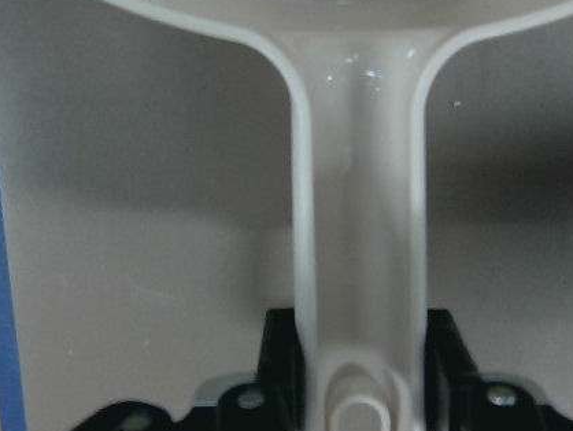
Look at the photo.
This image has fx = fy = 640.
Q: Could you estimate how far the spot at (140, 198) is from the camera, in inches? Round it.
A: 9
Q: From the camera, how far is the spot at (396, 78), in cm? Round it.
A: 15
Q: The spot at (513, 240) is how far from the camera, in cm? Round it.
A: 22
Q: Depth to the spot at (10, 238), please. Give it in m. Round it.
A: 0.23
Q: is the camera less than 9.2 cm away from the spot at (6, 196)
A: nope
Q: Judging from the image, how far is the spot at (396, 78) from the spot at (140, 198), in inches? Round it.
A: 4
